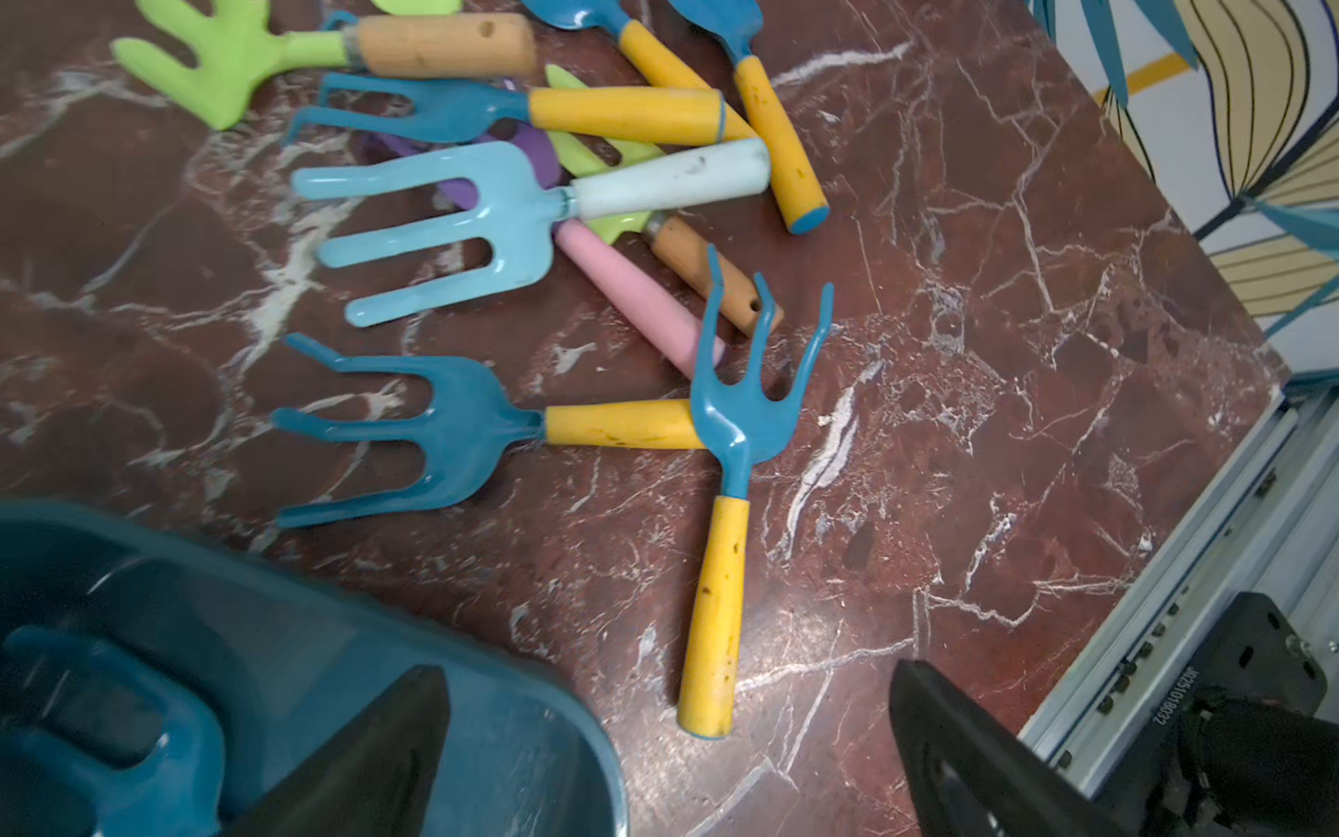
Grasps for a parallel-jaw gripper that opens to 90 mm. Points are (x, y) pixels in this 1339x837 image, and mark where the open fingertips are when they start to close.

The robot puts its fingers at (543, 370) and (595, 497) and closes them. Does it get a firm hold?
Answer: Yes

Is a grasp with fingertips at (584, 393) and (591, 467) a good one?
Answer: Yes

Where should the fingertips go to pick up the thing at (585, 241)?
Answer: [[602, 476], [657, 381]]

